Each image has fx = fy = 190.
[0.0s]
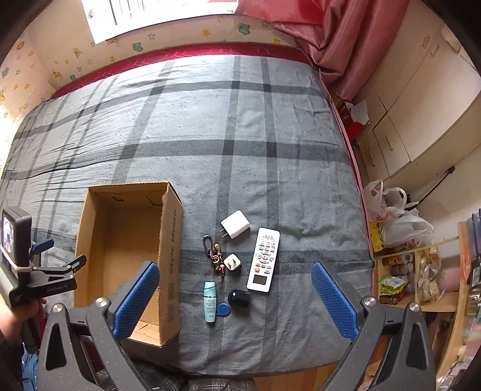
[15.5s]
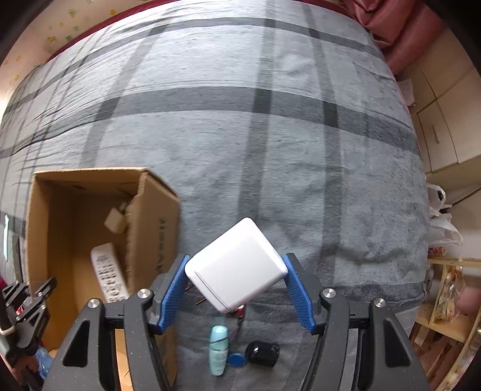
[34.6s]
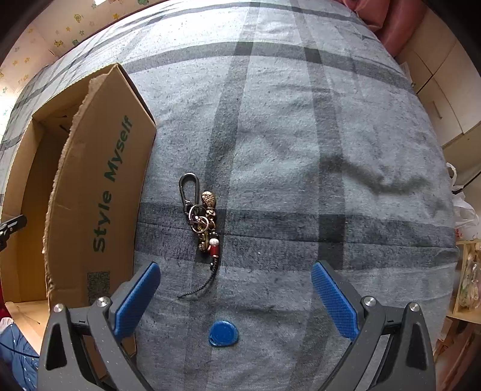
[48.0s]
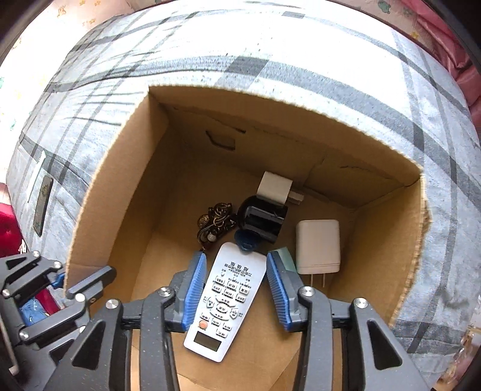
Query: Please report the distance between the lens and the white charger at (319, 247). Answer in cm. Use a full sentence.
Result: The camera is separated from the white charger at (319, 247) by 15.4 cm.
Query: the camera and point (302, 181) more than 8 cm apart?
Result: Yes.
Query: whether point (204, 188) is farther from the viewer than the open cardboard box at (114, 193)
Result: Yes.
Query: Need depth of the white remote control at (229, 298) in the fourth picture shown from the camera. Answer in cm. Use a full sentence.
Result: In camera coordinates, the white remote control at (229, 298) in the fourth picture shown has a depth of 15.8 cm.
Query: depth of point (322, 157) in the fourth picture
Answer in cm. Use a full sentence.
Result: The range from the camera to point (322, 157) in the fourth picture is 12.1 cm.
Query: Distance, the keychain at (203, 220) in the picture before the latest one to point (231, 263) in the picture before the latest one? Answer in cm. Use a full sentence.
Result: The estimated distance from point (231, 263) in the picture before the latest one to the keychain at (203, 220) in the picture before the latest one is 4.8 cm.
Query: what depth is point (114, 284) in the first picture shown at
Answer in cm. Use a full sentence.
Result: The estimated depth of point (114, 284) in the first picture shown from the camera is 35.1 cm.
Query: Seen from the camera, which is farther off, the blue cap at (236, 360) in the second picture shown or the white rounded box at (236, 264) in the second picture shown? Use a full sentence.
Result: Measured from the camera, the farther of the blue cap at (236, 360) in the second picture shown and the white rounded box at (236, 264) in the second picture shown is the blue cap.
